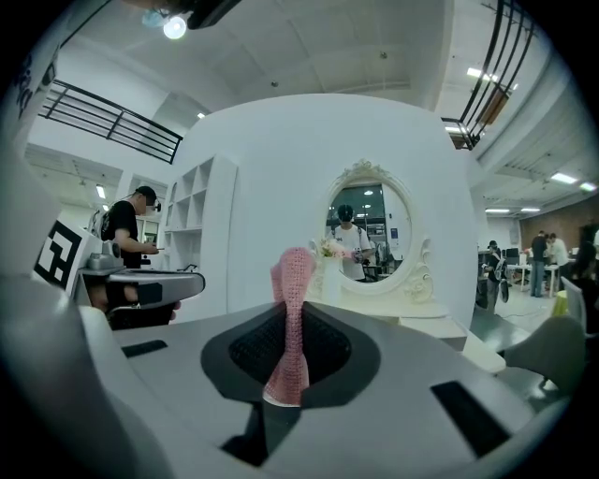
Input: point (385, 185) or point (327, 181) nearer to camera
Output: point (385, 185)
Input: camera to point (293, 292) distance pls
I need it in inches.
Output: 3.8
Input: Range to point (371, 282)? I need it in inches.
Output: 25.8
Input: What depth does the camera see point (191, 265) at? I need it in inches.
Output: 53.4
